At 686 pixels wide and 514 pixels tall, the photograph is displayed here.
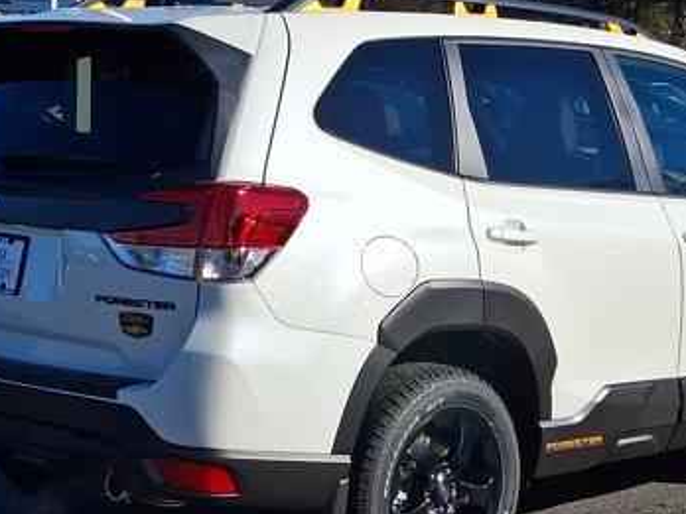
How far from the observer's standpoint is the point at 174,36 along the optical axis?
4.19 m

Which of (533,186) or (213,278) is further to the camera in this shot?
(533,186)

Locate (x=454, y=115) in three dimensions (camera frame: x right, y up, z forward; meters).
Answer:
(0.35, 0.44, 4.58)

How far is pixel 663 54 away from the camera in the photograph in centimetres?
539

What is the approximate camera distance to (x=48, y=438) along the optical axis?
4090 mm

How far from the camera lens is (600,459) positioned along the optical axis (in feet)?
16.2

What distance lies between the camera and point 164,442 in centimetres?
390

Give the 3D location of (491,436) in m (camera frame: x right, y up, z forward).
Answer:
(0.46, -0.56, 4.55)

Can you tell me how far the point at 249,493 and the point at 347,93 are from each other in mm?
1192

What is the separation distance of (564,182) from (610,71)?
549mm

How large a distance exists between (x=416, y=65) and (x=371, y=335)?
3.07 ft

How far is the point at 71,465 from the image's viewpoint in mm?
4084

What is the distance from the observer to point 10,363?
424cm

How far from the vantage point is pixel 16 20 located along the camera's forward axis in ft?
15.2

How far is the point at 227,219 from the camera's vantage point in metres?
3.91

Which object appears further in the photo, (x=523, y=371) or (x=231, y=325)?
(x=523, y=371)

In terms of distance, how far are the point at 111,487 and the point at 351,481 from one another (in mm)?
677

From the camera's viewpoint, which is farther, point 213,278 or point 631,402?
point 631,402

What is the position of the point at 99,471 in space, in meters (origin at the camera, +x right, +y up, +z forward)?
(-0.67, -0.59, 4.03)

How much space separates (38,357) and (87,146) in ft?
2.05

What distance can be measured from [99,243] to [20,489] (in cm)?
192
